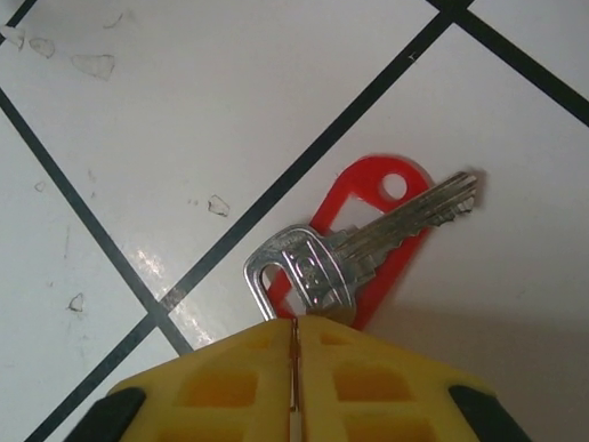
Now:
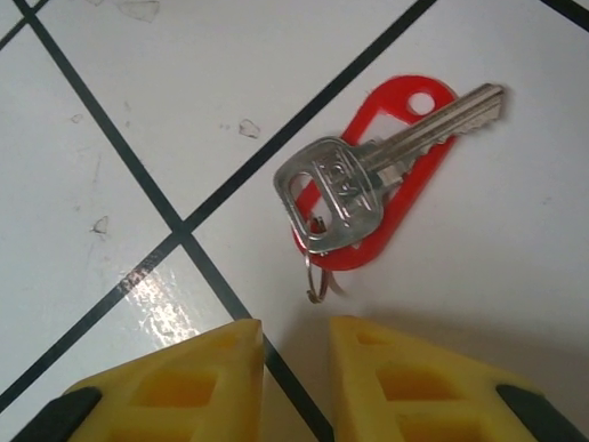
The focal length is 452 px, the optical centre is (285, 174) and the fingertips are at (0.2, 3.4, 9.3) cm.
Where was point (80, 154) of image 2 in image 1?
[47, 226]
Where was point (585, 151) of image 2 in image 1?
[561, 243]
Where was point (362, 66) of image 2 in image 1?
[332, 140]
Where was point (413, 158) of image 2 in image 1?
[385, 252]
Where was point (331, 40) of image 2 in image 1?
[298, 109]
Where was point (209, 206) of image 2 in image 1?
[183, 287]
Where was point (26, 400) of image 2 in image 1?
out of view
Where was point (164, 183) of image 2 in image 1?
[136, 261]
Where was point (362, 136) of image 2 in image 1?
[333, 222]
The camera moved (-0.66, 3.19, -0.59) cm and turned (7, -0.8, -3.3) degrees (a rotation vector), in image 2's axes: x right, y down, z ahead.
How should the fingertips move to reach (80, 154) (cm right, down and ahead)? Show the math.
Match in image 1: (47, 226)
Lens distortion: small
Corrected for the turn = (47, 226) rotated by (-7, 0.8, 3.3) degrees = (46, 268)
Disparity in y = 268 − 154 = 114 px
Pixels from centre = 268 − 174 = 94 px
Depth = (focal length × move down − pixels from centre × move ahead) / disparity = (452 × 3.19 − 94 × (-0.59)) / 114 = (1441.88 − (-55.46)) / 114 = 1497.34 / 114 = 13.1 cm
Right of the camera = (x − centre x) × depth / focal length = (80 − 285) × 13.1 / 452 = -5.9 cm
Down from the camera = (y − centre y) × depth / focal length = (154 − 174) × 13.1 / 452 = -0.6 cm
Offset = (right, down, depth) − fingertips = (-5.9, -0.6, 13.1) − (0.2, 3.4, 9.3) = (-6.1, -4.0, 3.8) cm
Between the fingers? no
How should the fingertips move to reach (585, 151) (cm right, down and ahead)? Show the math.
Match in image 1: (561, 243)
Lens distortion: small
Corrected for the turn = (561, 243) rotated by (-7, 0.8, 3.3) degrees = (572, 319)
Disparity in y = 319 − 151 = 168 px
Pixels from centre = 319 − 174 = 145 px
Depth = (focal length × move down − pixels from centre × move ahead) / disparity = (452 × 3.19 − 145 × (-0.59)) / 168 = (1441.88 − (-85.55)) / 168 = 1527.43 / 168 = 9.1 cm
Right of the camera = (x − centre x) × depth / focal length = (585 − 285) × 9.1 / 452 = 6.0 cm
Down from the camera = (y − centre y) × depth / focal length = (151 − 174) × 9.1 / 452 = -0.5 cm
Offset = (right, down, depth) − fingertips = (6.0, -0.5, 9.1) − (0.2, 3.4, 9.3) = (5.8, -3.9, -0.2) cm
Between the fingers? no
